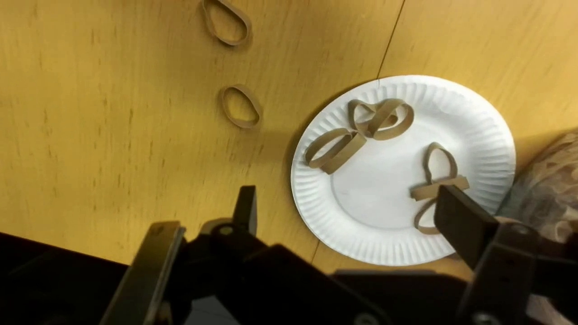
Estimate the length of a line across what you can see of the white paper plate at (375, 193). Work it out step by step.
Actual span ≈ 23.3 cm
Edge pixels: (323, 242), (478, 94)
Span in pixels = sqrt((478 - 323)^2 + (242 - 94)^2) = 214 px
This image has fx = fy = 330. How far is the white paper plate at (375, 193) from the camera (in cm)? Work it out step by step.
Distance from the camera = focal length * actual span / span in pixels = 330 * 23.3 / 214 = 35.9 cm
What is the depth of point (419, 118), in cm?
33.1
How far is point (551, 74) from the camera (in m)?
0.30
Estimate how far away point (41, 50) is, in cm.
35.3
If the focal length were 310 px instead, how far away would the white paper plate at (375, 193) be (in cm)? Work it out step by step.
Distance from the camera = focal length * actual span / span in pixels = 310 * 23.3 / 214 = 33.8 cm
